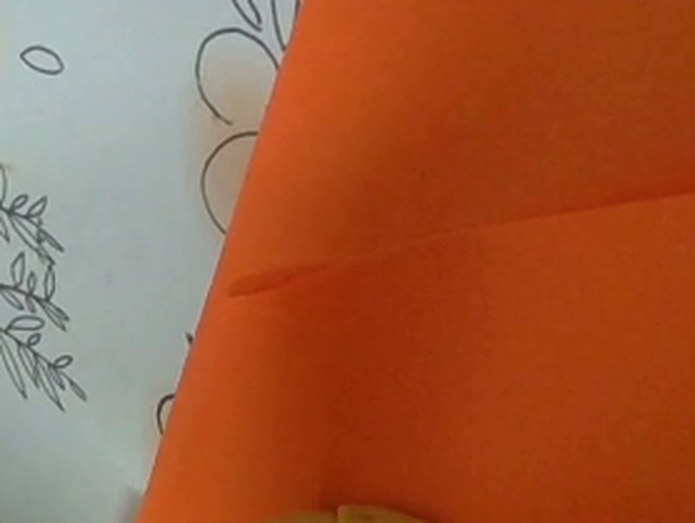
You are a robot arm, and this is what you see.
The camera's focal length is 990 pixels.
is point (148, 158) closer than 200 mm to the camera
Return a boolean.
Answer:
True
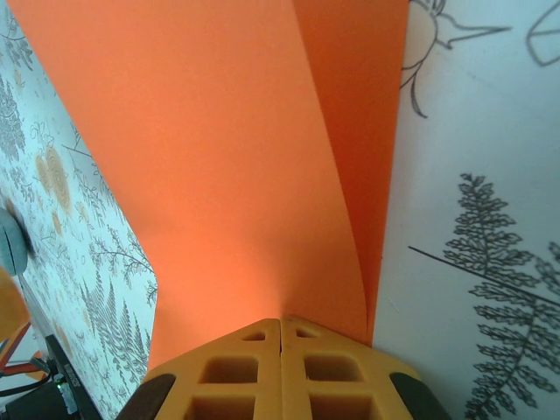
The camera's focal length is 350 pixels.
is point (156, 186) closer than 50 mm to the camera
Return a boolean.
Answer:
False
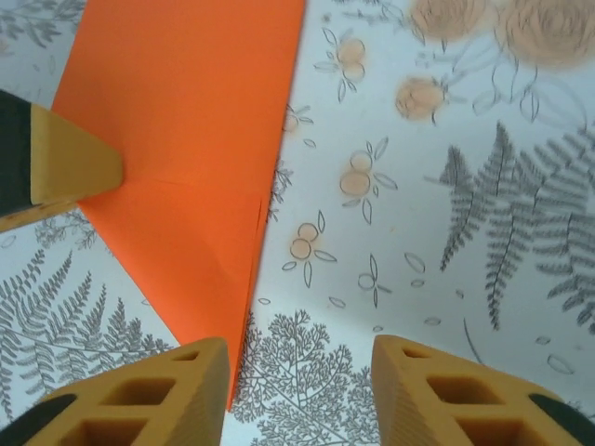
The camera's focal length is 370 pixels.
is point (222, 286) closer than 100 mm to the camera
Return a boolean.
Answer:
False
